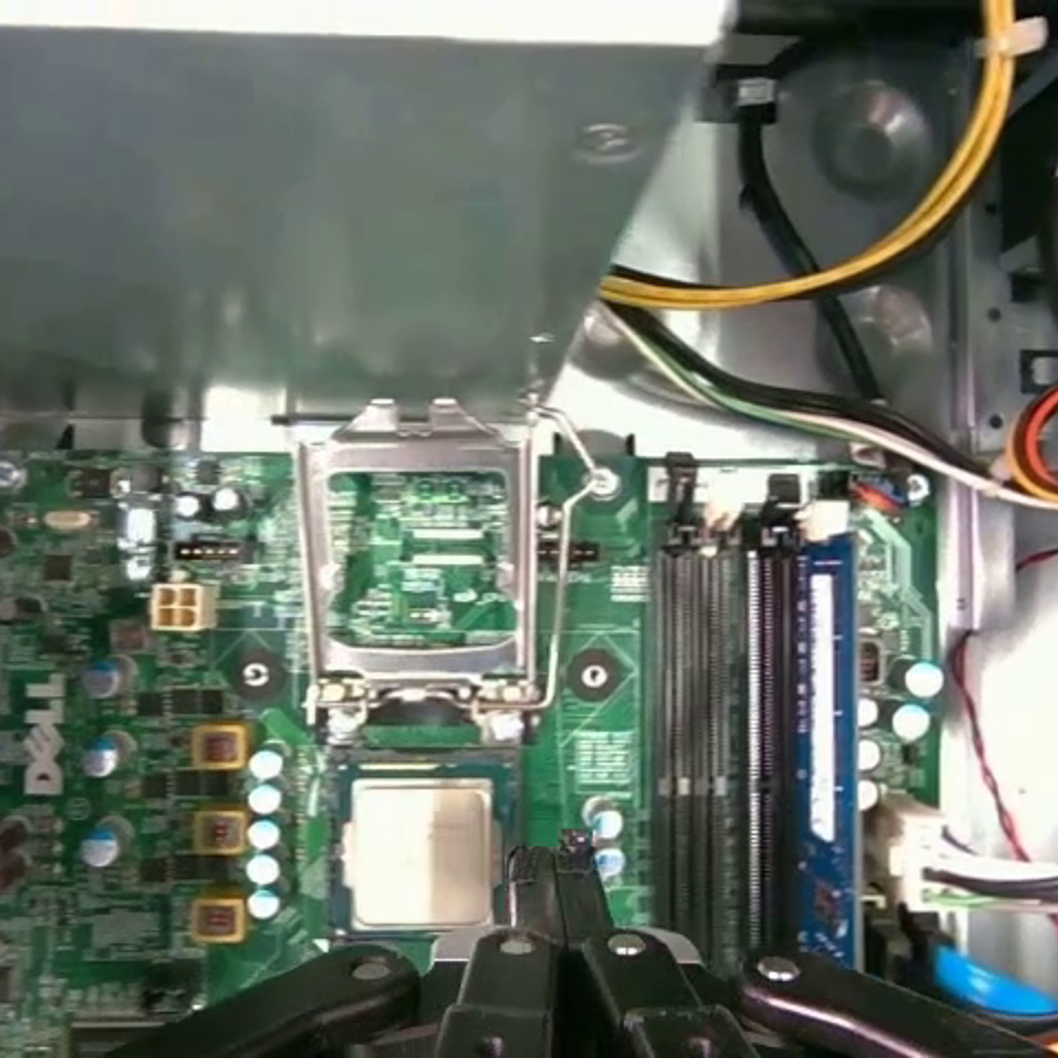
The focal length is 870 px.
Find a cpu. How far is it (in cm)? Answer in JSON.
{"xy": [419, 856], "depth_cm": 18.9}
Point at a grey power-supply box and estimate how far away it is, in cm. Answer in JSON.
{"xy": [197, 197], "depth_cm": 8.3}
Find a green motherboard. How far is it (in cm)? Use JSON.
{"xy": [42, 638], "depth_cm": 19.3}
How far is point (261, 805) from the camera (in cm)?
18.6
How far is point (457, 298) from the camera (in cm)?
11.4
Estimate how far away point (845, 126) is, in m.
0.220
